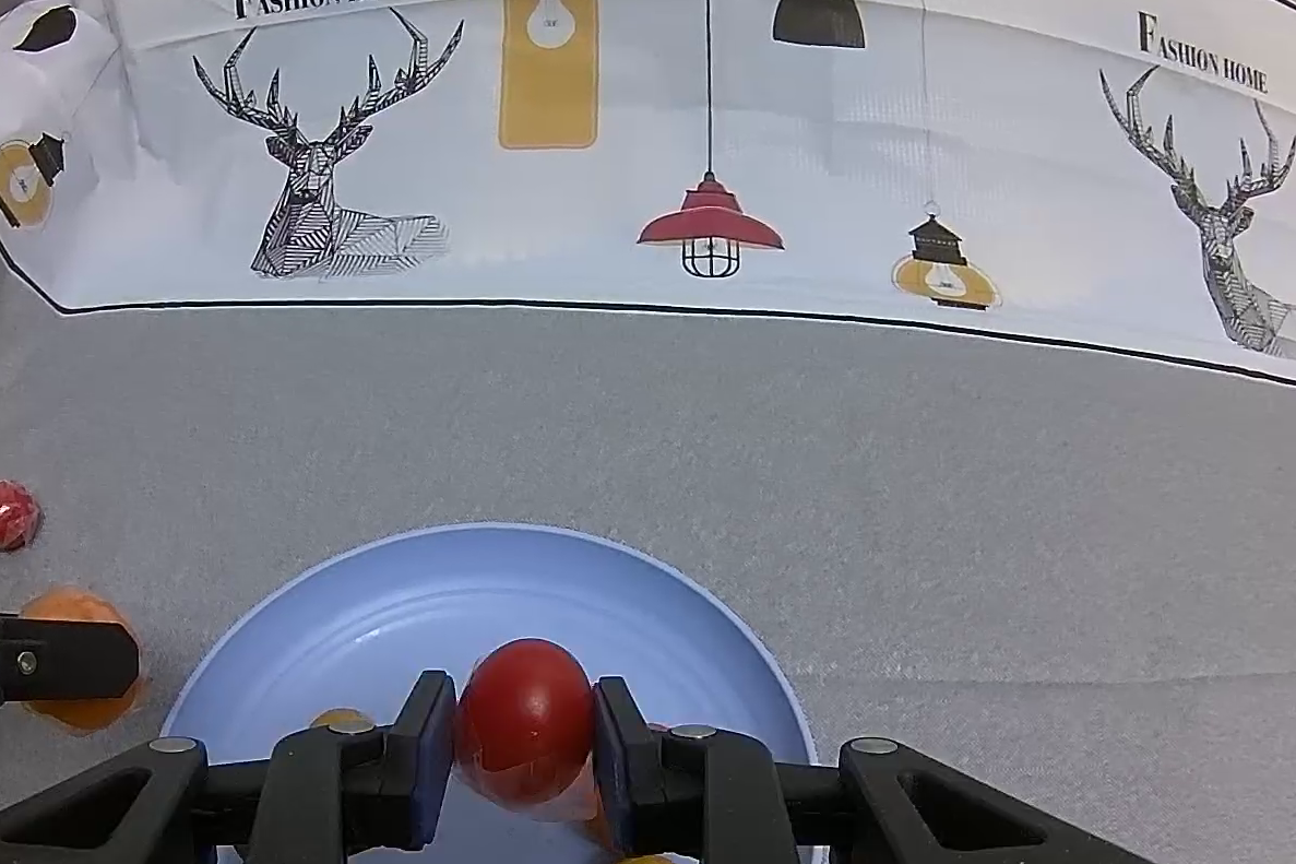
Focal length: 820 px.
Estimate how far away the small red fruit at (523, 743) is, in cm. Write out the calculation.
Actual size ≈ 2.9 cm
Edges: (523, 639), (523, 806)
Apparent size = 806 - 639 = 167 px
Depth = focal length * actual size / apparent size = 820 * 2.9 / 167 = 14.2 cm
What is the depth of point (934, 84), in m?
0.41
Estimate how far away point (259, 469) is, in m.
0.35
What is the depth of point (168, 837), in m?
0.07
